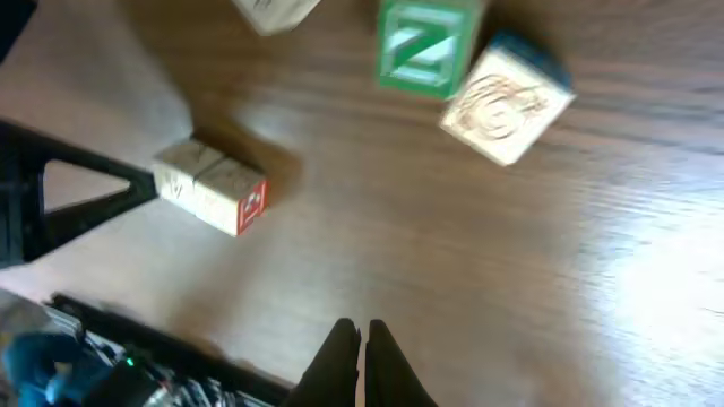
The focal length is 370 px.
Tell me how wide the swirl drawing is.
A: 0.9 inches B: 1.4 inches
A
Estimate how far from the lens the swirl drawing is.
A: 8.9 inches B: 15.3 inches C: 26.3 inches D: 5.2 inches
D
